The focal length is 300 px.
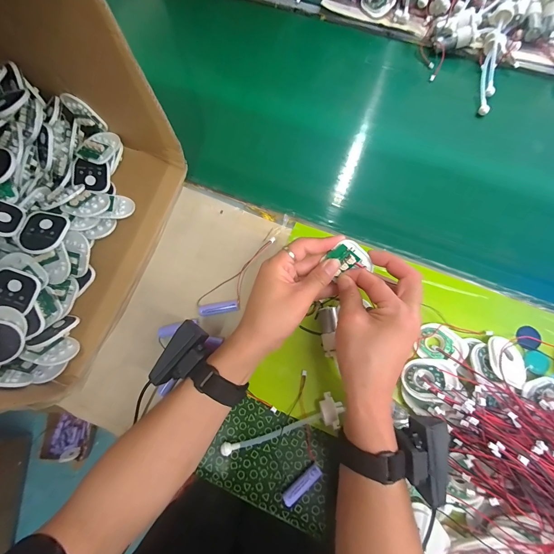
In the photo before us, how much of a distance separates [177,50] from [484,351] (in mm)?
926

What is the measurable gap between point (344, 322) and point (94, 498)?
28.8cm

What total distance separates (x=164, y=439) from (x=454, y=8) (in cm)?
78.3

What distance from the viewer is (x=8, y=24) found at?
0.344 metres

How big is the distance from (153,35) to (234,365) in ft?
2.753

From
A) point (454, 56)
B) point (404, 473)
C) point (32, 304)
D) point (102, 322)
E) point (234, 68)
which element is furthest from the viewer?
point (234, 68)

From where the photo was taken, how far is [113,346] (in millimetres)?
393

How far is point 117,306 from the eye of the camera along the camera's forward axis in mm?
403

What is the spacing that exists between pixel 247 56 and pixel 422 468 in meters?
0.981

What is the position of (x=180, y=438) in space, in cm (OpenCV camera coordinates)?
(-9.6, 16.0, 29.7)

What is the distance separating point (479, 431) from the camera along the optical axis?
29.5 centimetres

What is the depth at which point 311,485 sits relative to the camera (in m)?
0.333

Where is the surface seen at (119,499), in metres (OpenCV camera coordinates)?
(-0.149, 0.212, 0.285)

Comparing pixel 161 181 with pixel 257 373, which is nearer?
pixel 257 373

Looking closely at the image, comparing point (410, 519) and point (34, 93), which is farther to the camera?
point (34, 93)

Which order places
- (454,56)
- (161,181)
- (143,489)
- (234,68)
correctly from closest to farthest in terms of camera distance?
1. (143,489)
2. (161,181)
3. (454,56)
4. (234,68)

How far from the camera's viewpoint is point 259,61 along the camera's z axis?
840 mm

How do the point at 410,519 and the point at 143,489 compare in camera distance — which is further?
the point at 143,489

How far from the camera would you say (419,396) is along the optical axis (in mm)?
337

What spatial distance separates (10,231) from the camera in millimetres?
352

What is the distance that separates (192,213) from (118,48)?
0.197 metres

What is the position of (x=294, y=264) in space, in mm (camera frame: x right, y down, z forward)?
(20, -14, 329)

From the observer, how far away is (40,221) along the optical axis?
1.228 feet
